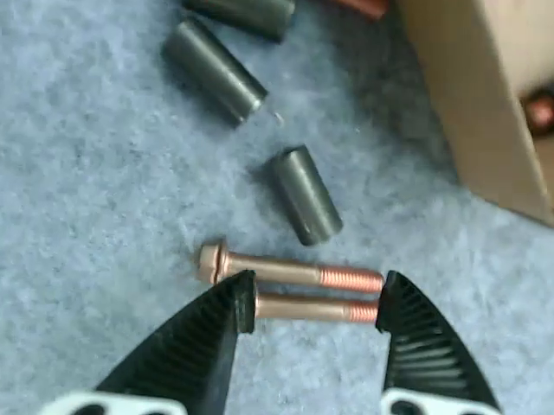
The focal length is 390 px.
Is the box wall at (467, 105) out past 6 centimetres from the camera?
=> yes
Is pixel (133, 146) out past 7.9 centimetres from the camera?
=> yes
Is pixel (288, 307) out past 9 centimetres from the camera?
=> yes
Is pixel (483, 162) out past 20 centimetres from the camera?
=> no
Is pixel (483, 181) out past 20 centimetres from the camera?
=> no
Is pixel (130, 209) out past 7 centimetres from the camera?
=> yes
